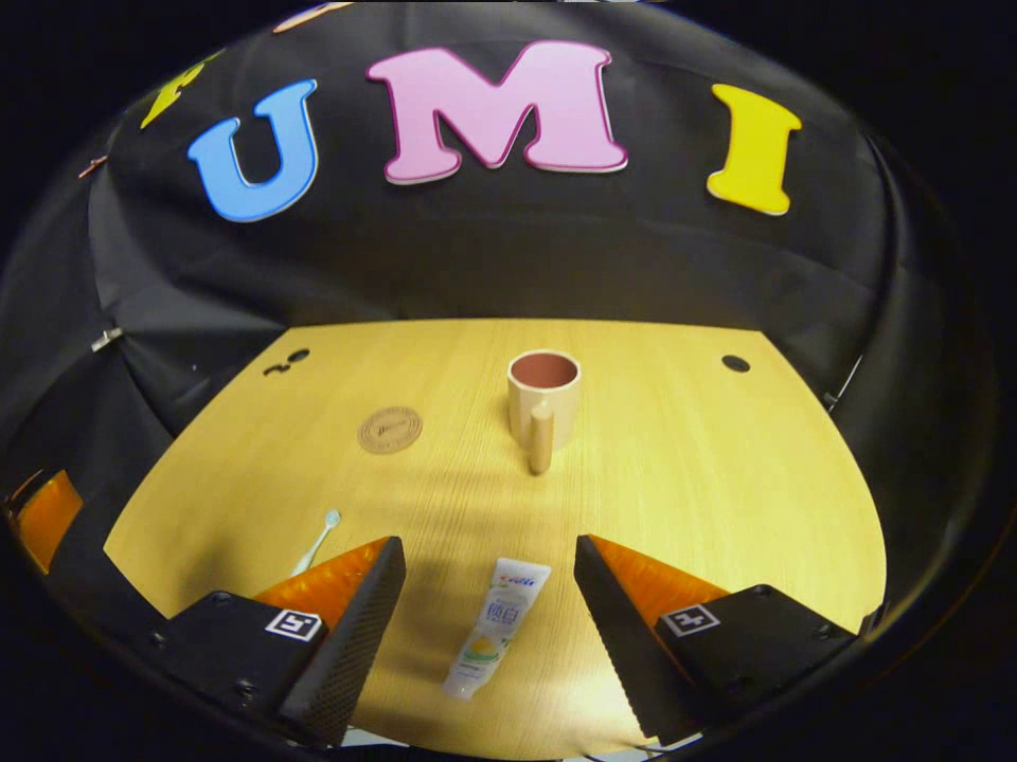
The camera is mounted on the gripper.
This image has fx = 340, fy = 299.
The estimated width of the cup seen at (x=542, y=397) is 2.8 inches.
The z-distance from the camera to the round coaster seen at (x=389, y=429) is 17.0 inches.
The cup seen at (x=542, y=397) lies at roughly 12.8 inches from the camera.
Looking at the table seen at (x=706, y=509) and the toothpaste seen at (x=496, y=629), the camera sits closer to the toothpaste.
